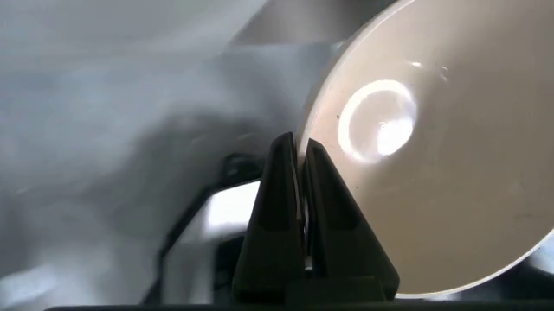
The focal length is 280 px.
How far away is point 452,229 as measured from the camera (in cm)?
17.5

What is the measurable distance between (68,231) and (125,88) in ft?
1.118

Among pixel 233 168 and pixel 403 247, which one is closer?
pixel 403 247

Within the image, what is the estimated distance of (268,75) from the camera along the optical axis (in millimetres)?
738

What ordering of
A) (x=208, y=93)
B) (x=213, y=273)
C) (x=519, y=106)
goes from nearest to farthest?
(x=519, y=106) → (x=213, y=273) → (x=208, y=93)

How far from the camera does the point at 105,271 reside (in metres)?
0.665

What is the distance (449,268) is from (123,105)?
656mm

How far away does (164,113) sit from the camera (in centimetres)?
65.4

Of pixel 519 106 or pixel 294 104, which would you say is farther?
pixel 294 104

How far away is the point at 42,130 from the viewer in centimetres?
56.9

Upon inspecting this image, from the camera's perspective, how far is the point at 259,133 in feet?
2.471

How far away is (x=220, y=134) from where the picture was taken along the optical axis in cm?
71.3

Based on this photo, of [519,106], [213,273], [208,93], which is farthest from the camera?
[208,93]

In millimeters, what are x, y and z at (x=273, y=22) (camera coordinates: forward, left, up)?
(580, 7, 280)

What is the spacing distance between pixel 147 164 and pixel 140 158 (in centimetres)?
2.0

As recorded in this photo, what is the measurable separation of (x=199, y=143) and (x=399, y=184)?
57.9 centimetres

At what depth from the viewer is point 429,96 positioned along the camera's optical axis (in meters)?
0.175

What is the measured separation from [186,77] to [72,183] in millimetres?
341

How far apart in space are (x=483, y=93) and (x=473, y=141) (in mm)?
30

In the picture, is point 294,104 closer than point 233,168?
No

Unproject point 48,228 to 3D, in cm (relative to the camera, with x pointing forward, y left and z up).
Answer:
(60.3, 49.2, -15.3)

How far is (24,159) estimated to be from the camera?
56.5cm

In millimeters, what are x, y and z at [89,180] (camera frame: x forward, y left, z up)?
(617, 411, -49)
